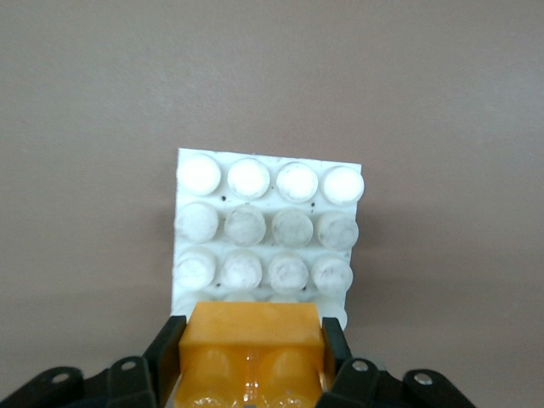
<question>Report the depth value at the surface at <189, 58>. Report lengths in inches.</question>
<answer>8.6 in</answer>
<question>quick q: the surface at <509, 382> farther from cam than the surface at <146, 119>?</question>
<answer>Yep</answer>
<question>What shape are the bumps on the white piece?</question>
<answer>The bumps on the white piece are round.</answer>
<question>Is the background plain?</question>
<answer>Yes, the background is a plain brownish-grey surface.</answer>
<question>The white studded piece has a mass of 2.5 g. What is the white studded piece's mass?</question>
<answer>2.5 g</answer>
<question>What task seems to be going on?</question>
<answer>The gripper seems to be picking up or placing an orange object by the white studded piece.</answer>
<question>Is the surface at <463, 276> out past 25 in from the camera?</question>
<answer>Nope</answer>
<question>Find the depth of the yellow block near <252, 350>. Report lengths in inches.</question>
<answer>5.6 in</answer>
